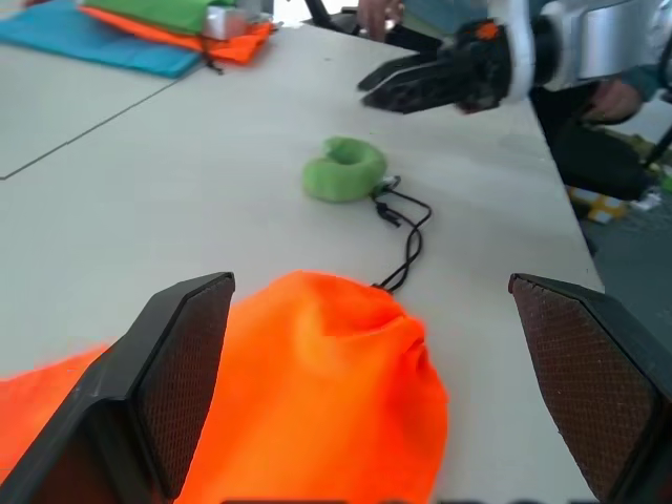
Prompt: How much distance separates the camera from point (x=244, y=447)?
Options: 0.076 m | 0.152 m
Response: 0.152 m

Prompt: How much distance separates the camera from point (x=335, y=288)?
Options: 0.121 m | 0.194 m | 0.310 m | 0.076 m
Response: 0.194 m

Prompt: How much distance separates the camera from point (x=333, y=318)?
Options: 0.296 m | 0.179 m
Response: 0.179 m

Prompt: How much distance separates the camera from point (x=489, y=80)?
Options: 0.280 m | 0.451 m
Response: 0.280 m

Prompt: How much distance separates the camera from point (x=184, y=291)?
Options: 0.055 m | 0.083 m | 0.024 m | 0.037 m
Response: 0.083 m

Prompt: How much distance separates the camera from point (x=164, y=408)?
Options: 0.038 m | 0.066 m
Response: 0.066 m

